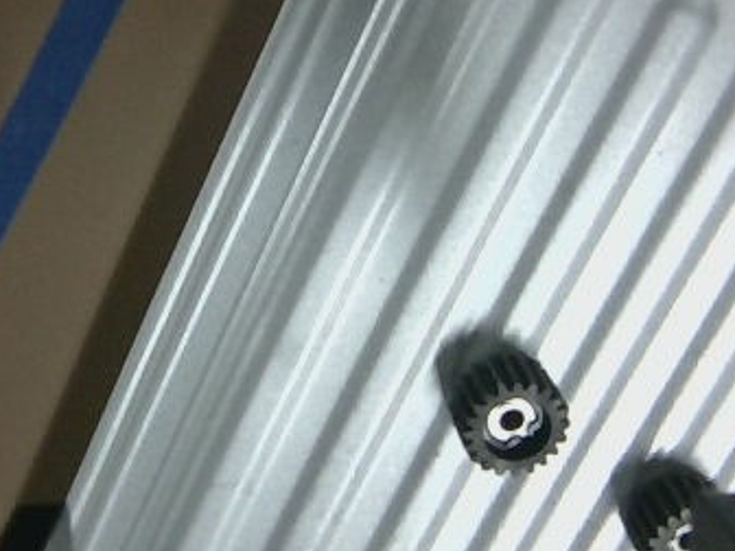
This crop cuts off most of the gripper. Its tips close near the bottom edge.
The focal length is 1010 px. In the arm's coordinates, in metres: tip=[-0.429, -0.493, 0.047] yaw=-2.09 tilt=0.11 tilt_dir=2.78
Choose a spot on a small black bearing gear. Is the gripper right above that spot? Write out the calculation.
Small black bearing gear: pixel (506, 405)
Going straight down, the gripper lands at: (355, 395)
Error right in the image ≈ 0.030 m
Error up in the image ≈ 0.001 m
Image right, in the arm's axes = (cos(yaw), sin(yaw)) = (cos(-2.09), sin(-2.09)) = (-0.496, -0.868)
Image up, in the arm's axes = (-sin(yaw), cos(yaw)) = (0.868, -0.496)
Move = error right · image right + error up · image up = 0.030 · (-0.496, -0.868) + 0.001 · (0.868, -0.496) = (-0.014, -0.027) m
Goal = tip + move = (-0.429, -0.493) + (-0.014, -0.027) = (-0.443, -0.520) m
Length of the move = √((-0.014)² + (-0.027)²) = 0.030 m
Lined up (within 0.02 m)? 0.030 ≥ 0.02, so no
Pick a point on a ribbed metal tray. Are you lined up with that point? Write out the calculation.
Ribbed metal tray: pixel (624, 90)
Going straight down, the gripper lands at: (355, 395)
Error right in the image ≈ 0.052 m
Error up in the image ≈ 0.063 m
Image right, in the arm's axes = (cos(yaw), sin(yaw)) = (cos(-2.09), sin(-2.09)) = (-0.496, -0.868)
Image up, in the arm's axes = (-sin(yaw), cos(yaw)) = (0.868, -0.496)
Move = error right · image right + error up · image up = 0.052 · (-0.496, -0.868) + 0.063 · (0.868, -0.496) = (0.029, -0.076) m
Goal = tip + move = (-0.429, -0.493) + (0.029, -0.076) = (-0.400, -0.569) m
Length of the move = √(0.029² + (-0.076)²) = 0.081 m
Lined up (within 0.02 m)? 0.081 ≥ 0.02, so no
